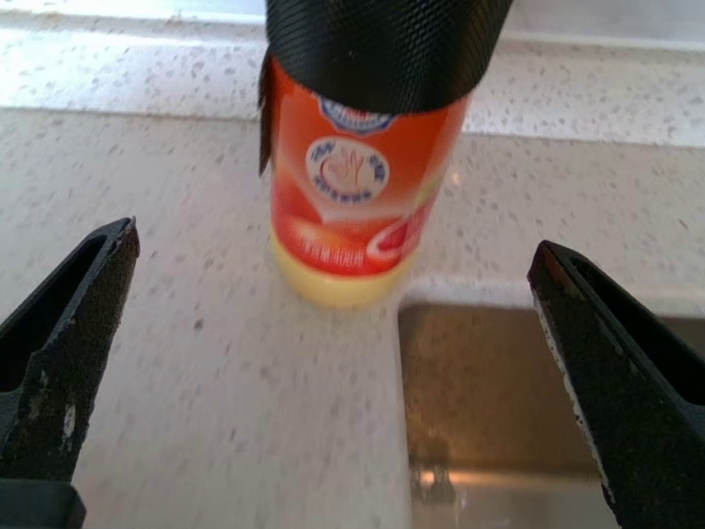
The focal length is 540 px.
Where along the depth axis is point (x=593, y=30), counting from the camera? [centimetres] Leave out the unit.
25
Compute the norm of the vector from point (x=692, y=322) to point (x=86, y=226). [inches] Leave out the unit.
10
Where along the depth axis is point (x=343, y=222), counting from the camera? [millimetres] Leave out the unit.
160
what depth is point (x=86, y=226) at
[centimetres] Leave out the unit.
21
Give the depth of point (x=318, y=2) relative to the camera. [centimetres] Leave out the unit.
11
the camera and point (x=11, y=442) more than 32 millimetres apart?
Yes.
